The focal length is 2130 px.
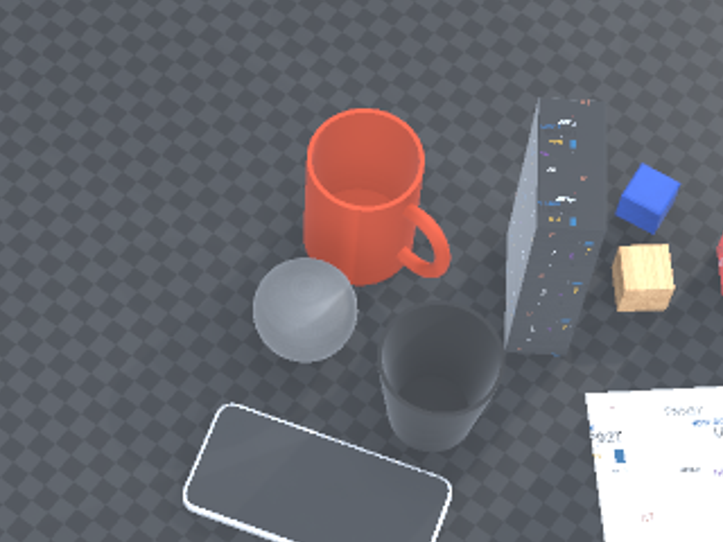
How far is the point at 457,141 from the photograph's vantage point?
4.775 feet

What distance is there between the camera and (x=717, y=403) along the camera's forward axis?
137.5 cm

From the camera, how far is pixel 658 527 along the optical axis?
1334 mm

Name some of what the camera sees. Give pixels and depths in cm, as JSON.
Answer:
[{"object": "mug", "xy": [369, 175], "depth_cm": 141.2}, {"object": "cup", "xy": [439, 371], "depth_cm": 136.5}]

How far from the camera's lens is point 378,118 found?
4.421 ft

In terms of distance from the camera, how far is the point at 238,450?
1336mm

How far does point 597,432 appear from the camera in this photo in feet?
4.47
